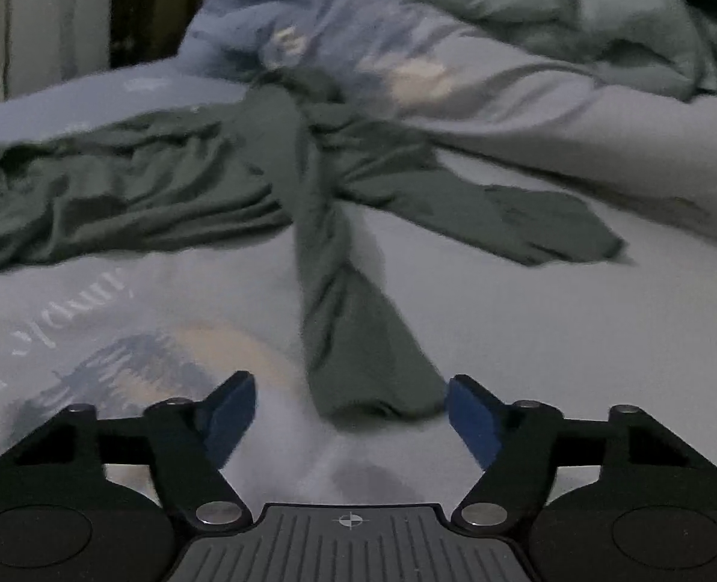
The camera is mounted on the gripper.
Query: hey which is further back, point x=660, y=64 or point x=673, y=349
Use a full sentence.
Result: Of point x=660, y=64 and point x=673, y=349, the more distant from the viewpoint is point x=660, y=64.
Query: Tell me how far into the scene point x=569, y=357 sits, measured from the camera. Tell me briefly.
Result: Looking through the camera, point x=569, y=357 is about 10.7 inches away.
Query: what is distance between point x=30, y=161 and point x=628, y=177
Use a full sentence.
Result: The segment joining point x=30, y=161 and point x=628, y=177 has a length of 25.5 inches.
Query: Tell me the distance from the camera to point x=30, y=161. Tell me briefly.
Result: Point x=30, y=161 sits 13.4 inches from the camera.
Query: Is point x=628, y=177 out past 24 inches from the camera? (Y/N)
Result: N
